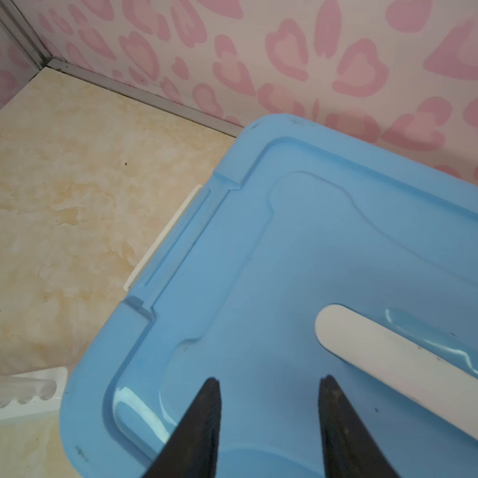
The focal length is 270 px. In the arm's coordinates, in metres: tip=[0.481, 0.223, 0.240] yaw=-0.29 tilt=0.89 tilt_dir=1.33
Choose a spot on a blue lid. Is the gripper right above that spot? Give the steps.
Blue lid: at (318, 221)
Where the gripper would land: (270, 384)
Gap right in the image: about 0.032 m
Gap up in the image: about 0.089 m
Image right, in the arm's axes = (cos(yaw), sin(yaw)) = (cos(-0.29), sin(-0.29)) = (0.958, -0.286)
Image up, in the arm's axes = (-sin(yaw), cos(yaw)) = (0.286, 0.958)
Move = gap right * image right + gap up * image up = 0.032 * (0.958, -0.286) + 0.089 * (0.286, 0.958) = (0.056, 0.076) m
New position = tip + move = (0.481, 0.223) + (0.056, 0.076) = (0.537, 0.299) m
Distance to move = sqrt(0.056^2 + 0.076^2) = 0.094 m
Lined up (within 0.02 m)? 0.094 >= 0.02, so no
